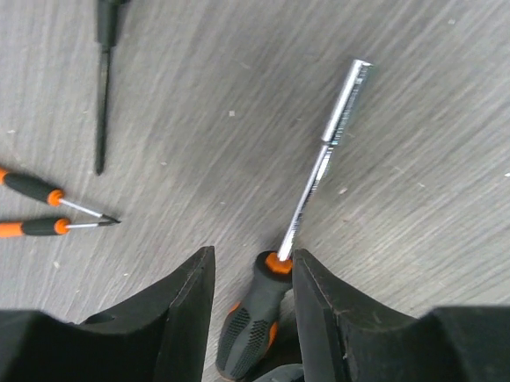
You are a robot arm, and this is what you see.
- Which side of the black screwdriver near (109, 24), right or left in the camera view, faces away from the long screwdriver near (250, 327)?
= left
- If a scanner read this picture from top to bottom, which of the long screwdriver near (250, 327) or the black screwdriver near (109, 24) would get scanned first?
= the black screwdriver
- With x increasing to the right across the image, is the x-coordinate of the black screwdriver near (109, 24) less than that of the long screwdriver near (250, 327)?
= yes
